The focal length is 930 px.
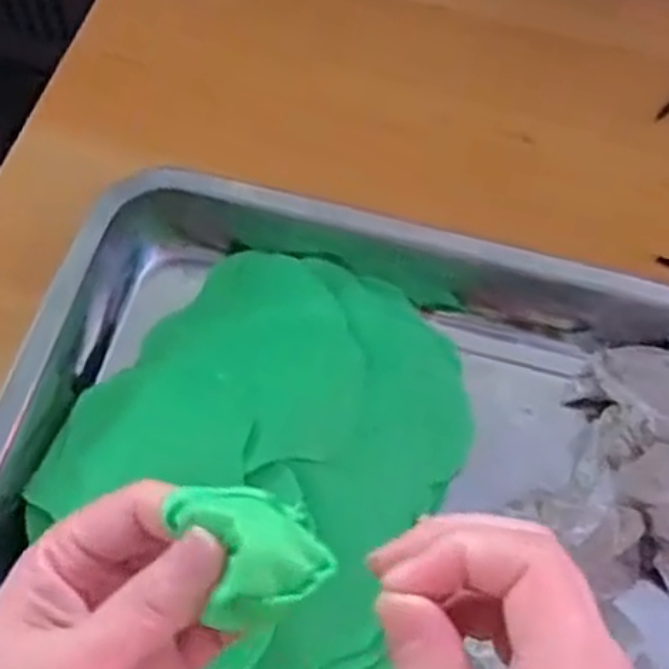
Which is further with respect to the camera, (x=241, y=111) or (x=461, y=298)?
(x=241, y=111)

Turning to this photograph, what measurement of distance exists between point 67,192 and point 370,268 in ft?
0.525

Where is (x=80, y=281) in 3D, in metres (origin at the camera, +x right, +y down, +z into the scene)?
(-0.111, -0.023, 0.404)

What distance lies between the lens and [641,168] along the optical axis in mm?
505

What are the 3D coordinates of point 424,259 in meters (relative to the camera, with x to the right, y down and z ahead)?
(0.044, -0.037, 0.456)

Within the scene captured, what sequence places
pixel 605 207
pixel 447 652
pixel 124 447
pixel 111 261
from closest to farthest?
pixel 447 652 < pixel 124 447 < pixel 111 261 < pixel 605 207

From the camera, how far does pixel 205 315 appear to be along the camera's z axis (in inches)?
16.30

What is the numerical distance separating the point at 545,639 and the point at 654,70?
1.337 feet

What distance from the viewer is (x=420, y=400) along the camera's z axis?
409 millimetres

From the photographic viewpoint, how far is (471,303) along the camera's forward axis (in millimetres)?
459

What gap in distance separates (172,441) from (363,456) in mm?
79

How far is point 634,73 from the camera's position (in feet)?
1.775

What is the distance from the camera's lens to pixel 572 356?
441 millimetres

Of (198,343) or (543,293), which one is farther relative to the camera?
(543,293)

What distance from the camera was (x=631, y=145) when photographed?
1.684ft

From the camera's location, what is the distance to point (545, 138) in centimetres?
51.4

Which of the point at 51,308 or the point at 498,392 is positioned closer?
the point at 51,308

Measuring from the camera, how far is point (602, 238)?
482mm

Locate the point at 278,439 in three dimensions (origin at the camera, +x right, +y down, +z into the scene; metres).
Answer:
(-0.023, 0.043, 0.382)

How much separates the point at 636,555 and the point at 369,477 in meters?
0.112

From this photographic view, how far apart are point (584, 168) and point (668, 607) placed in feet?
0.762

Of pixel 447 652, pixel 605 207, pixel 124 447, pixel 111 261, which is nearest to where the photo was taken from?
pixel 447 652

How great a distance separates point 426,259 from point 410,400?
0.083 meters
